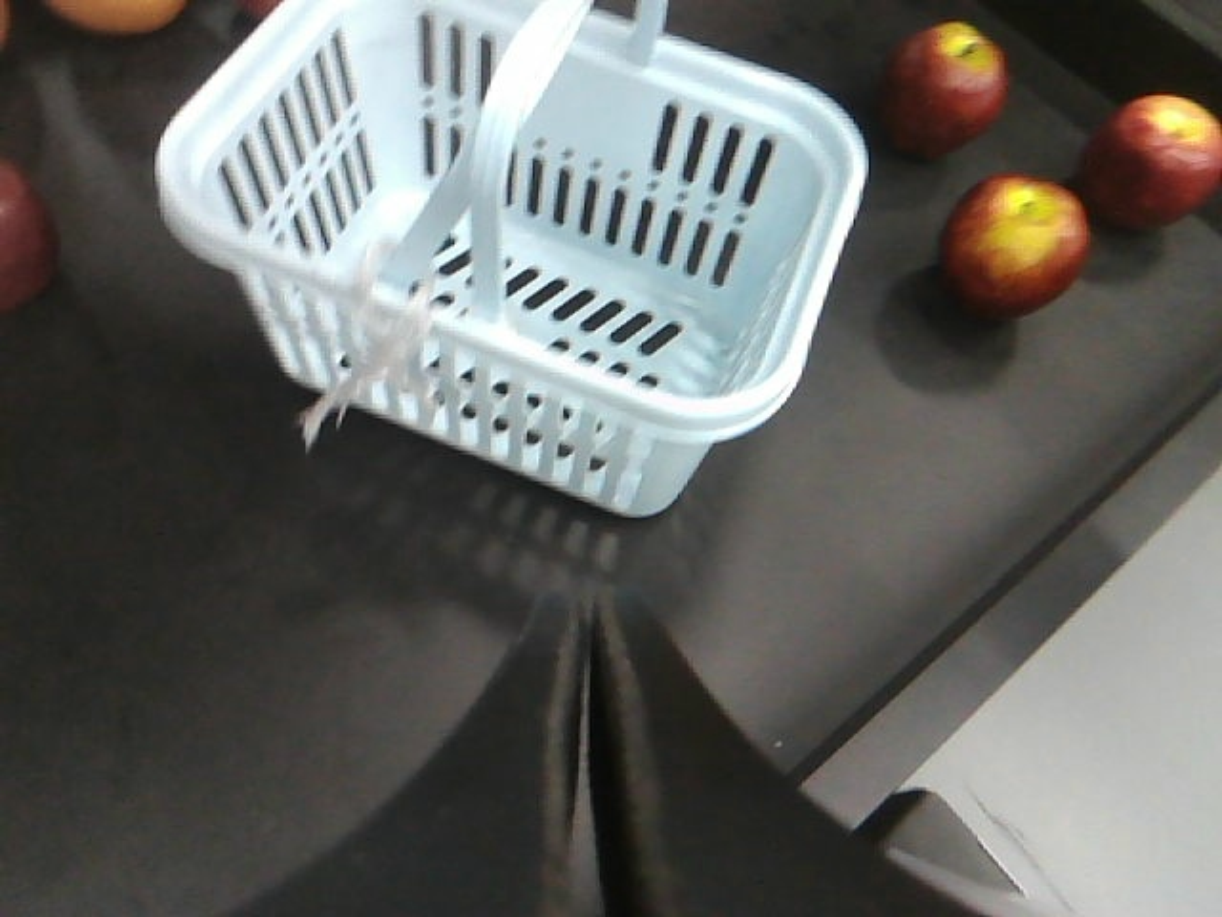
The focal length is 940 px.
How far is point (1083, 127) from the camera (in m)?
0.668
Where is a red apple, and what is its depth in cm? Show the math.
Location: (1016, 234)
Edges: (996, 318), (1031, 177)
Apparent size = √((1031 − 996)² + (318 − 177)²) = 145 px
True size ≈ 8.0 cm
Depth = focal length × true size ÷ apparent size = 940 × 8.0 ÷ 145 = 51.9 cm
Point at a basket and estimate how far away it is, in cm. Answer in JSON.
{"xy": [617, 205], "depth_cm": 55.4}
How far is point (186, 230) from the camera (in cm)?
37.8
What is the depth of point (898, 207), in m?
0.617
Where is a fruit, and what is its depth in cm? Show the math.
Location: (948, 81)
Edges: (883, 89), (1007, 89)
Apparent size = 1007 − 883 = 124 px
True size ≈ 7.4 cm
Depth = focal length × true size ÷ apparent size = 940 × 7.4 ÷ 124 = 56.1 cm
